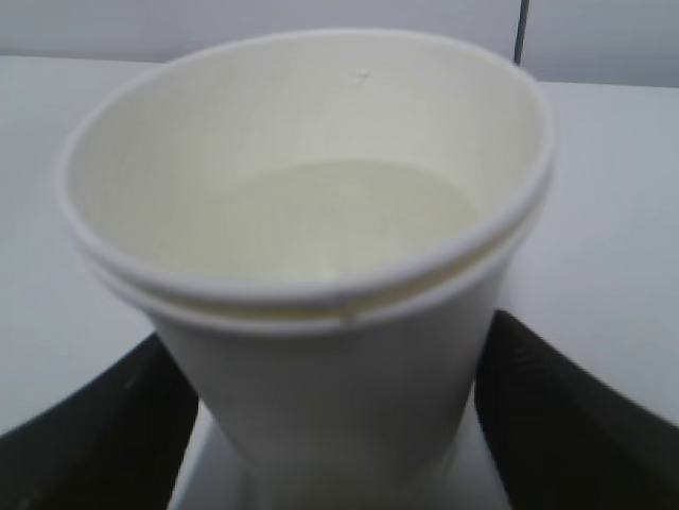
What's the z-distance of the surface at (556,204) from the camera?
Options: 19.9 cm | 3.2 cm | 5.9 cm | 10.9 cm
19.9 cm
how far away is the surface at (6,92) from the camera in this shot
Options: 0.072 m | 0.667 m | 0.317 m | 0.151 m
0.317 m
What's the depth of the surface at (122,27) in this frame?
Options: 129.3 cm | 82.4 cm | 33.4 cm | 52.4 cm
33.4 cm
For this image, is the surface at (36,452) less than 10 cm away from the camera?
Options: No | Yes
Yes
